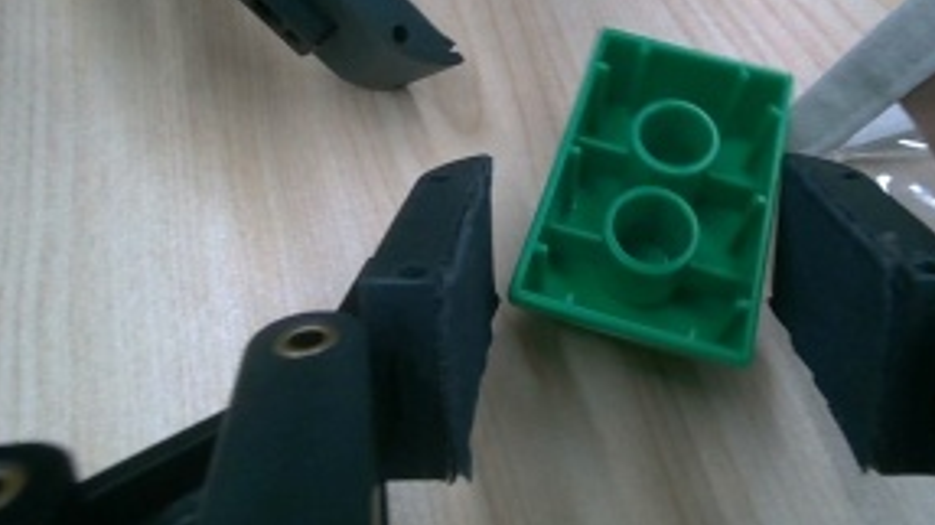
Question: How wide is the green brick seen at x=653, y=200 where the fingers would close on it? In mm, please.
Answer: 28 mm

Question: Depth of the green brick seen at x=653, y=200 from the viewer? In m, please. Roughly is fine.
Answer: 0.09 m

